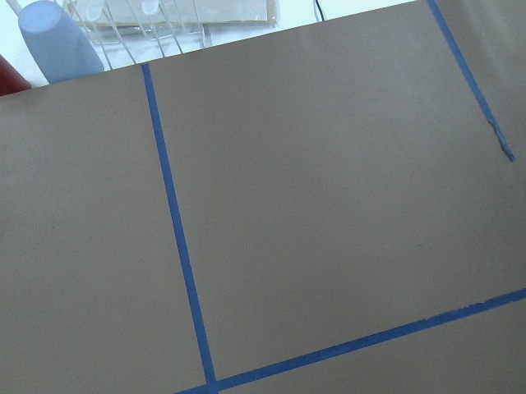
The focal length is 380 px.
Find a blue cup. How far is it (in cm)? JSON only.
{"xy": [54, 44], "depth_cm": 46.9}
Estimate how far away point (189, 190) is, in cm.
45.0
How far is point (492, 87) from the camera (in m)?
0.49
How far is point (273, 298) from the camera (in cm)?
41.4
